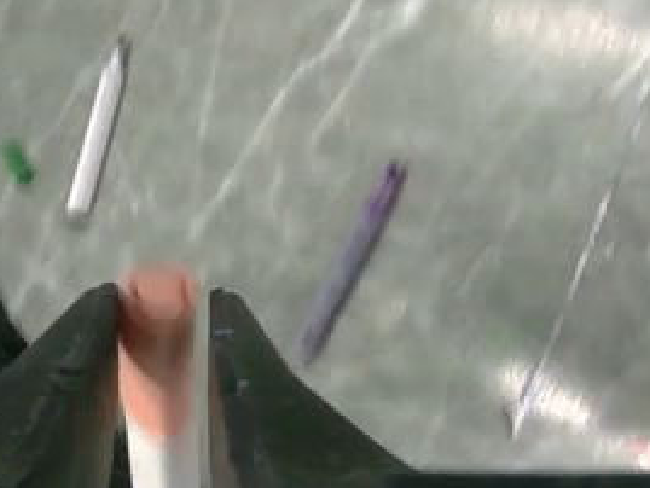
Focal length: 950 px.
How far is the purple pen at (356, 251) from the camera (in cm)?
44.7
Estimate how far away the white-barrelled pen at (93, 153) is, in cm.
55.7
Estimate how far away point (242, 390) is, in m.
0.100
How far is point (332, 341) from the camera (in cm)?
44.1
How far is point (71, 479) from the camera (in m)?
0.088
